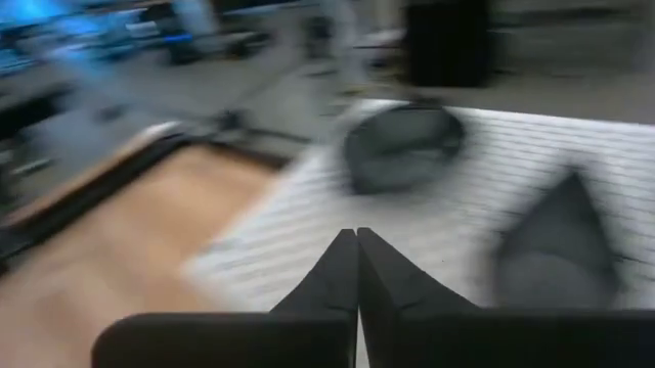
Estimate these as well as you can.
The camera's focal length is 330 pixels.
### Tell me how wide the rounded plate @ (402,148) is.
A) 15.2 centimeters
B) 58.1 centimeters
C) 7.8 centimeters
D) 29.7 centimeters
C

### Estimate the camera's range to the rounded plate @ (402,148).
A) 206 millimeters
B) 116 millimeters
A

